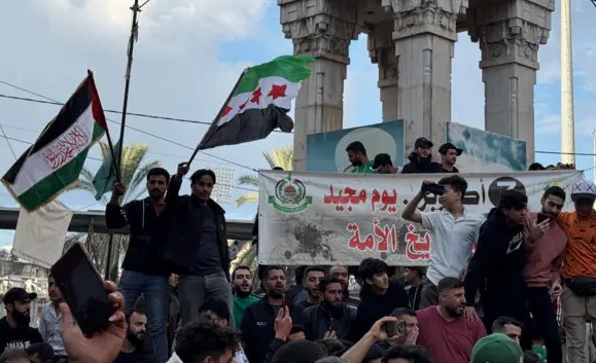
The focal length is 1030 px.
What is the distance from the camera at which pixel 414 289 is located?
11741 millimetres

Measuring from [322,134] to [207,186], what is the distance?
25.7 feet

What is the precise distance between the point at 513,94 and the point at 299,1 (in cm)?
458

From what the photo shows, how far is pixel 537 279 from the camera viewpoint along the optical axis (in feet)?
31.7

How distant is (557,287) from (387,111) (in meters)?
12.4

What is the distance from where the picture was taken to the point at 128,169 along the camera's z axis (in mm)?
36510

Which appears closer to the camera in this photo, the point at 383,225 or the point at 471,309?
the point at 471,309

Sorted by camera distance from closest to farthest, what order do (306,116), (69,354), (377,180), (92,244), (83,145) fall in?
(69,354)
(83,145)
(377,180)
(306,116)
(92,244)

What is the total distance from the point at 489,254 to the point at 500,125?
11001 mm

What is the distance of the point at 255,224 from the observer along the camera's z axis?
14.3 meters

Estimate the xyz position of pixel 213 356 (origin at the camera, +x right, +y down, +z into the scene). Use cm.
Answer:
(-45, 94, 550)

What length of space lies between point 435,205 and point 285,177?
206 cm

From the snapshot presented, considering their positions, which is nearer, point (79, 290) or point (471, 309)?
point (79, 290)

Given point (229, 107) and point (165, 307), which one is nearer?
point (165, 307)

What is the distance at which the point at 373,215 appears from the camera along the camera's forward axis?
13.5 meters

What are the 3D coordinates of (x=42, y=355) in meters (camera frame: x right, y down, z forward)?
(-2.34, 1.60, 9.45)

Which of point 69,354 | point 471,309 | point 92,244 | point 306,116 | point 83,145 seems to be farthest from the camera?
point 92,244

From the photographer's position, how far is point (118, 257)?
38137mm

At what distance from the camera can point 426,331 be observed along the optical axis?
8697 millimetres

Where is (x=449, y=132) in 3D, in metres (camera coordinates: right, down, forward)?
(2.58, -0.84, 17.47)

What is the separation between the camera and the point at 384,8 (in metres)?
19.3

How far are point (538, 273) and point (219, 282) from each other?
124 inches

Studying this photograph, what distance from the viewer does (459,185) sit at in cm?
1015
